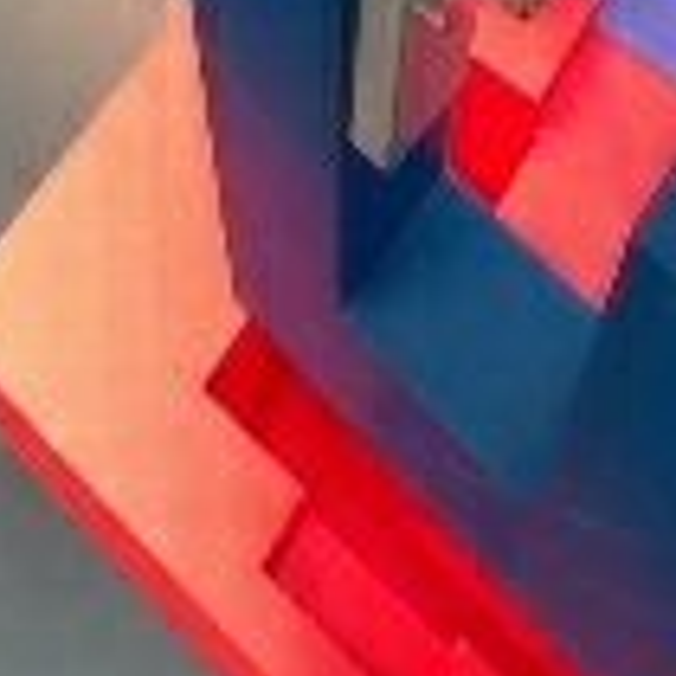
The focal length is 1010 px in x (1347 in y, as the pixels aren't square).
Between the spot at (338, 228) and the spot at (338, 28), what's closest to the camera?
The spot at (338, 28).
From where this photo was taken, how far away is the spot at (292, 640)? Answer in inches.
Approx. 8.7 inches.
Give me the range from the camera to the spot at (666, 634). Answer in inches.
Approx. 6.1 inches.
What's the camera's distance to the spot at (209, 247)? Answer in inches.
Approx. 10.0 inches.
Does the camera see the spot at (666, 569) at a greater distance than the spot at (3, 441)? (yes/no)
No.
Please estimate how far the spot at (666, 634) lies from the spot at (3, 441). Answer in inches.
Approx. 7.9 inches.
